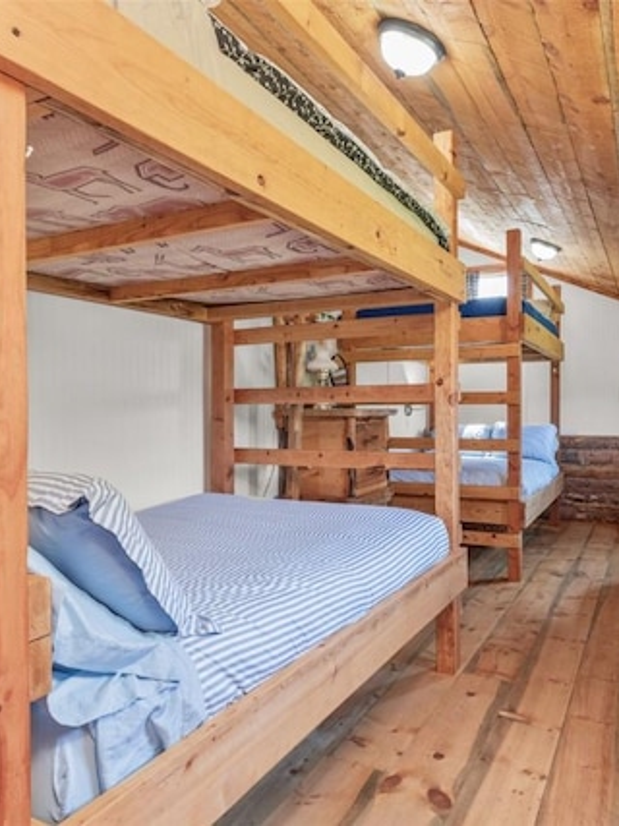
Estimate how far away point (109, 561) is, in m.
0.99
